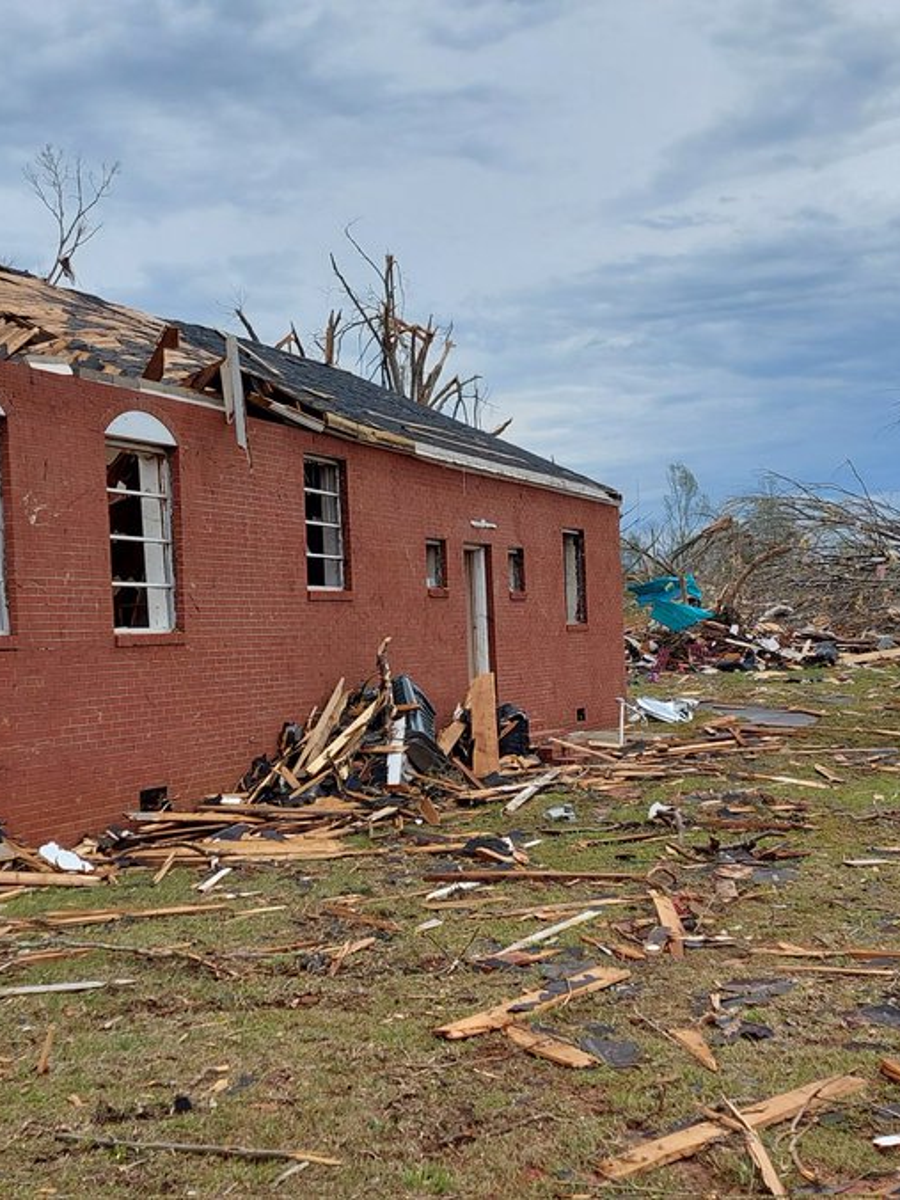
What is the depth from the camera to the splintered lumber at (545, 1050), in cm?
523.6
